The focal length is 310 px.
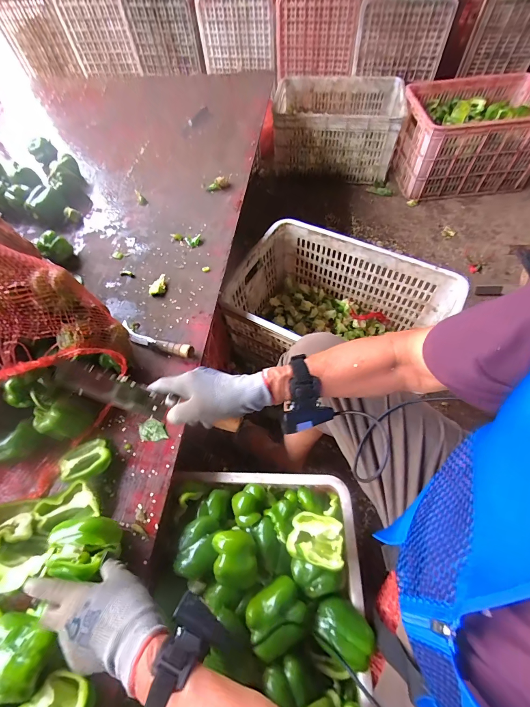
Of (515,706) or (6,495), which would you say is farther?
(6,495)

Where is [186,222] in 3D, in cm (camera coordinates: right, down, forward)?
(-20.2, -33.7, 80.3)

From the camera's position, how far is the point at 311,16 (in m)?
1.283

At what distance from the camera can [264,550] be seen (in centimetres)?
49.2

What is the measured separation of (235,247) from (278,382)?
919 mm

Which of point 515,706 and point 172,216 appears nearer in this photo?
point 515,706

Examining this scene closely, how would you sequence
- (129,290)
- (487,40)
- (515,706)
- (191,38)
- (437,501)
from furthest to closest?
1. (191,38)
2. (487,40)
3. (129,290)
4. (437,501)
5. (515,706)

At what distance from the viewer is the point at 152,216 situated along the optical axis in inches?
32.88

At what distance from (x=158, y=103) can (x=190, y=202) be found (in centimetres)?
59.5

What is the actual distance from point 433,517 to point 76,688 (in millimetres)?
469

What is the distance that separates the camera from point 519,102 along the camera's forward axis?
3.977 ft

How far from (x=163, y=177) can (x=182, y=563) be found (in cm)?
96.8

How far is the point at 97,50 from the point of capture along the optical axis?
1603 mm

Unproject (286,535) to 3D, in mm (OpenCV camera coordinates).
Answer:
(34, 287, 494)

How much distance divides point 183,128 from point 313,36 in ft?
2.711

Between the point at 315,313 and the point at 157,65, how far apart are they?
1628 millimetres

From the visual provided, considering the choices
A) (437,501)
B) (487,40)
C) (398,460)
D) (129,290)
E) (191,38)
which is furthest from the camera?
(191,38)

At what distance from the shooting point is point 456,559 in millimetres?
250

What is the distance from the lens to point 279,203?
137.4cm

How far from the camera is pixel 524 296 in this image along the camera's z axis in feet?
0.790

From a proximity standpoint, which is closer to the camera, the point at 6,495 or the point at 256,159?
the point at 6,495

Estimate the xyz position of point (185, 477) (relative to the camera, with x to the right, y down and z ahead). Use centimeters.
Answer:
(-14.4, 22.3, 56.3)

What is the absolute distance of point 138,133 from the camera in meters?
1.052
